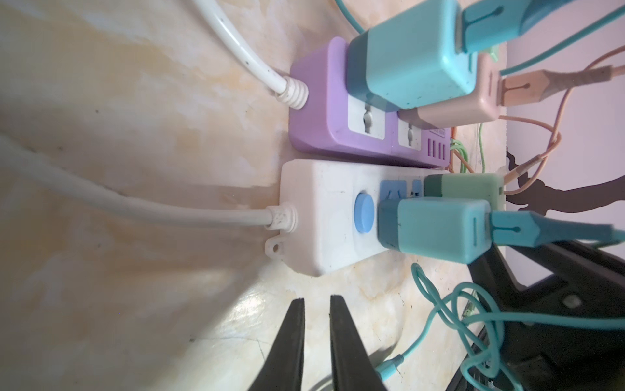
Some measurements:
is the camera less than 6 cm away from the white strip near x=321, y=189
No
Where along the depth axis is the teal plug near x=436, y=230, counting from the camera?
10.7 cm
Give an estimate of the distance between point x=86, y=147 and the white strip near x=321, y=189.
8.3 cm
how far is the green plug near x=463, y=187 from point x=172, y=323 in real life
17.8 cm
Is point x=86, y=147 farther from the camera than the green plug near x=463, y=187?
No
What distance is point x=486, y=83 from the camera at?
10.8 cm
